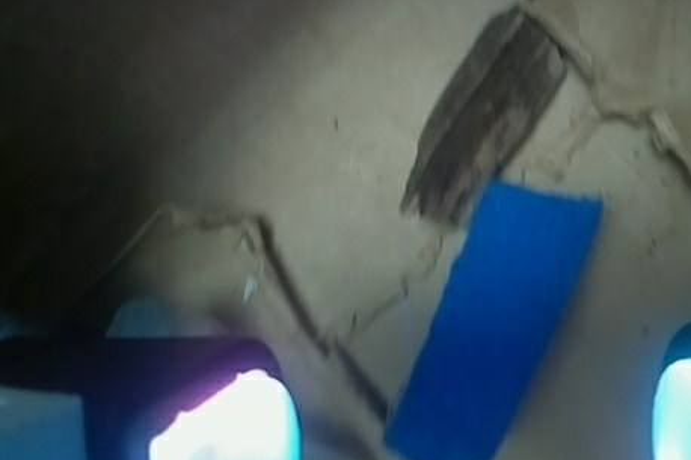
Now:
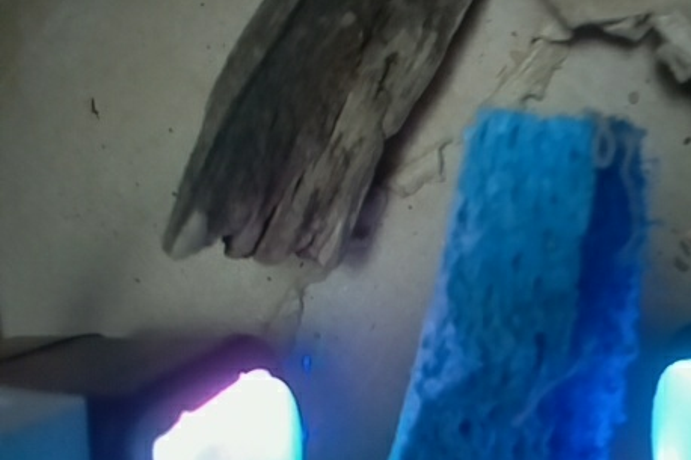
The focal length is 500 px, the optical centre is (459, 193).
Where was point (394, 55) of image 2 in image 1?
[507, 123]
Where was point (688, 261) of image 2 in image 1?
[655, 251]
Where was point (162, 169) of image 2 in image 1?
[372, 164]
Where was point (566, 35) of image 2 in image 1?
[600, 118]
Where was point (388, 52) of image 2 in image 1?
[505, 122]
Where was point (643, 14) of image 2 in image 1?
[646, 110]
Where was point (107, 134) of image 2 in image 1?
[343, 142]
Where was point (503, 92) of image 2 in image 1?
[562, 143]
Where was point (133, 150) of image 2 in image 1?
[357, 152]
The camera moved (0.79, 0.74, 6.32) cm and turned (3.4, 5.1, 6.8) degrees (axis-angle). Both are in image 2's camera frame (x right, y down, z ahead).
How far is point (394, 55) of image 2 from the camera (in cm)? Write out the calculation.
Same point in image 1: (507, 123)
Lens distortion: small
With the camera's turn undone = (507, 123) rotated by (-3.4, -5.1, -6.8) degrees = (455, 151)
Disparity in y = 151 - 55 = 96 px
Pixels from centre = 151 - 193 = -42 px
Depth = (focal length * move down - pixels from centre * move ahead) / disparity = (500 * 0.74 - (-42) * 6.32) / 96 = (370 - (-265.44)) / 96 = 635.44 / 96 = 6.6 cm
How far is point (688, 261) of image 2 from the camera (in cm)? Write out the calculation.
Same point in image 1: (655, 251)
Lens distortion: small
With the camera's turn undone = (655, 251) rotated by (-3.4, -5.1, -6.8) degrees = (614, 258)
Disparity in x = 614 - 688 = -74 px
Pixels from centre = 614 - 459 = 155 px
Depth = (focal length * move right - pixels from centre * move ahead) / disparity = (500 * 0.79 - 155 * 6.32) / (-74) = (395 - 979.6) / (-74) = -584.6 / (-74) = 7.9 cm
